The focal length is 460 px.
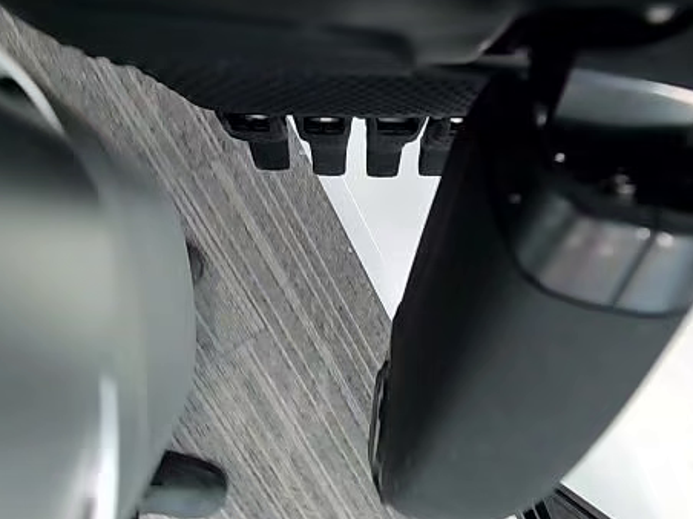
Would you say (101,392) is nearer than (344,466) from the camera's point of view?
Yes

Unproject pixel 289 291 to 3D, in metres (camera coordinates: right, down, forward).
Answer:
(-0.072, 0.041, 0.590)

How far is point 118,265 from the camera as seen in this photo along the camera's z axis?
120 millimetres

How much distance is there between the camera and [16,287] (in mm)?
88

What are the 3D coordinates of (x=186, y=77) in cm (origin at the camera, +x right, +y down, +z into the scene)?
(-2.5, -2.9, 7.2)

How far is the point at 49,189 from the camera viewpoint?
101mm

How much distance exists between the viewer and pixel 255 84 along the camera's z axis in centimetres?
7.6

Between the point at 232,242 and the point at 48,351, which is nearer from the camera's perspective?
the point at 48,351

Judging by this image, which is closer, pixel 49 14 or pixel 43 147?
pixel 49 14

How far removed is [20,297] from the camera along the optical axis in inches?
3.50

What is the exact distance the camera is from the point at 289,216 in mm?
582

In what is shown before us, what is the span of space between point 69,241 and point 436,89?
0.275 feet

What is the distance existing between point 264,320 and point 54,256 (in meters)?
0.495

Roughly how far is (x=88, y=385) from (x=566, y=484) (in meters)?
0.419

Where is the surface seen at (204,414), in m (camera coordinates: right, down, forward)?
(-0.172, 0.190, 0.573)

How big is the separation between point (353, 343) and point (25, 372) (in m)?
0.547

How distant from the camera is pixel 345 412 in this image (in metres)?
0.628

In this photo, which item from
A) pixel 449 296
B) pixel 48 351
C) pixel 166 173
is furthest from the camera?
pixel 166 173

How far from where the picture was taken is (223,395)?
577mm

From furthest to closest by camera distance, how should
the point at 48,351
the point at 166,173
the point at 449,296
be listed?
the point at 166,173 → the point at 48,351 → the point at 449,296

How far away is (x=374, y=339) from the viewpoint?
630mm

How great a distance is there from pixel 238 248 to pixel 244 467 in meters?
0.280
